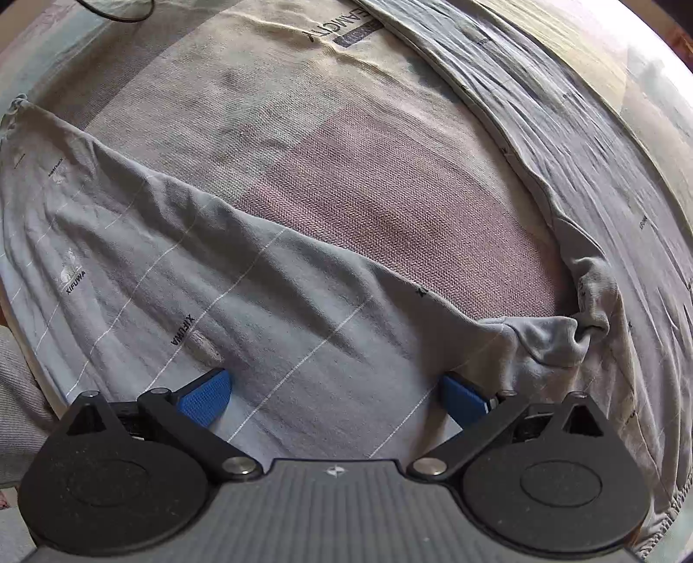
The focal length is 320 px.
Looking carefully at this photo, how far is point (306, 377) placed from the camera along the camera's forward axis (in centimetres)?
14.0

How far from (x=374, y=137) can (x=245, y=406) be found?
159 mm

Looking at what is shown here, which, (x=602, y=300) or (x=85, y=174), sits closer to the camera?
(x=602, y=300)

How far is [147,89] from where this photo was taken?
17.5 centimetres

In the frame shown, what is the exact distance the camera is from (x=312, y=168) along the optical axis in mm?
164

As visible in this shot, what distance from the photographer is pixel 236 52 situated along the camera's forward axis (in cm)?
18.1

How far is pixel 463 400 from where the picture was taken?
0.356ft

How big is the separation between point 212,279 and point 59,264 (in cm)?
11.9

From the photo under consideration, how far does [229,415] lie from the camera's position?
138 millimetres

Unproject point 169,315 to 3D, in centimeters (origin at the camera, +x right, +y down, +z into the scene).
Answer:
(-8.3, 0.9, 14.6)

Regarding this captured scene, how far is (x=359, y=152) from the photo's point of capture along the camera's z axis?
0.545 feet

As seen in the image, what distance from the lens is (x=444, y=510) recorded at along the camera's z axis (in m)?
0.045

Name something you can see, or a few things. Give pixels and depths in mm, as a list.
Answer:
- bunched crotch (558,333): 134 mm

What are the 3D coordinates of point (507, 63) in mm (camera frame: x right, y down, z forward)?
(140, -192, 184)

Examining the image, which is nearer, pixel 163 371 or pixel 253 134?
pixel 163 371

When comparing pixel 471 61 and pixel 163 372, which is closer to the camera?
pixel 163 372

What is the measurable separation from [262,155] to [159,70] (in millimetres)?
141

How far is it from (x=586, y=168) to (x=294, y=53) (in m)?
0.227
